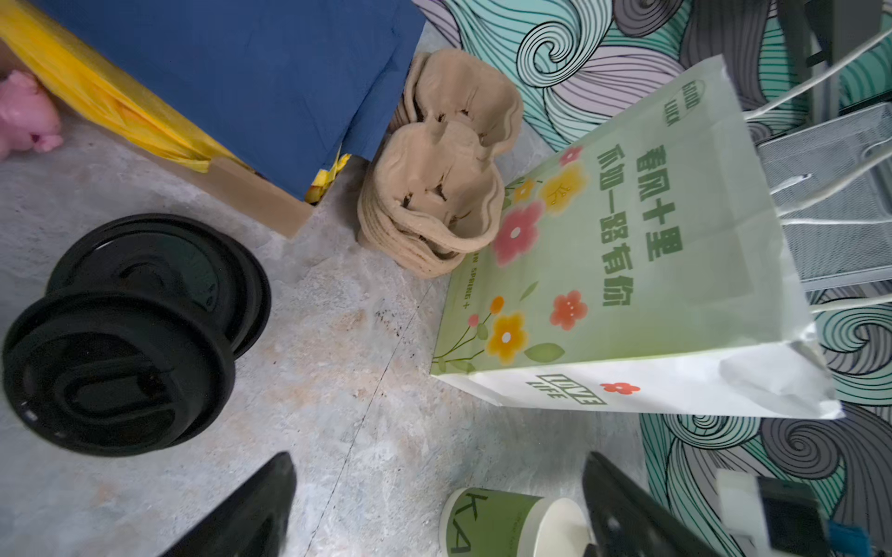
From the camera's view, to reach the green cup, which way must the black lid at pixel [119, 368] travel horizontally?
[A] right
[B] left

[A] right

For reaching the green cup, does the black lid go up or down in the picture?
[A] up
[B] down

[B] down

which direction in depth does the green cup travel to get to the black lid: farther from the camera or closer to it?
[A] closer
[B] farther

[A] closer

